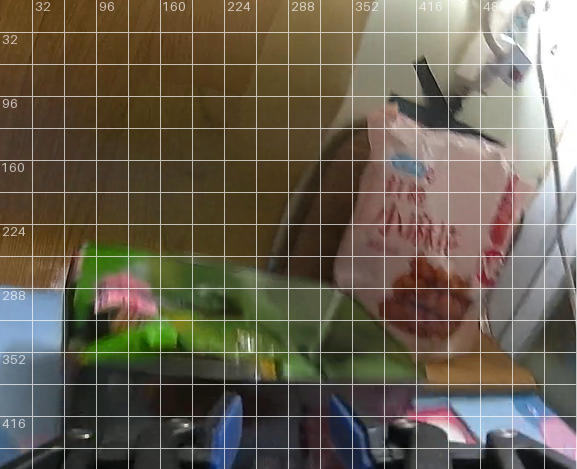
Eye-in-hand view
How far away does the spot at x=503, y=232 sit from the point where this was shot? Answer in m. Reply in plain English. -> In camera coordinates, the spot at x=503, y=232 has a depth of 0.46 m.
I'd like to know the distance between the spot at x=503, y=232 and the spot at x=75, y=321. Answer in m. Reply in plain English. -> The straight-line distance between the spot at x=503, y=232 and the spot at x=75, y=321 is 0.43 m.
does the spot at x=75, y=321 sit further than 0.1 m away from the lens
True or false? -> true
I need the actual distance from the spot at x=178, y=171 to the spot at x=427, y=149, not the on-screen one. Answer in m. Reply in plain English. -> distance from the spot at x=178, y=171 to the spot at x=427, y=149 is roughly 0.24 m
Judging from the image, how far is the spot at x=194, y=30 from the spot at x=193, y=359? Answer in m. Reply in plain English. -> The 3D distance between the spot at x=194, y=30 and the spot at x=193, y=359 comes to 0.26 m.
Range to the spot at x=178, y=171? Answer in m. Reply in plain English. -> The z-distance from the camera to the spot at x=178, y=171 is 0.39 m.
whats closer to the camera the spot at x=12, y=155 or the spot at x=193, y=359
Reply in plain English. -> When the spot at x=12, y=155 and the spot at x=193, y=359 are compared by distance to the camera, the closer is the spot at x=193, y=359.
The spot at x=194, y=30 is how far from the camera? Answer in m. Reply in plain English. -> The spot at x=194, y=30 sits 0.33 m from the camera.
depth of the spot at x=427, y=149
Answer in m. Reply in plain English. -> The depth of the spot at x=427, y=149 is 0.43 m.
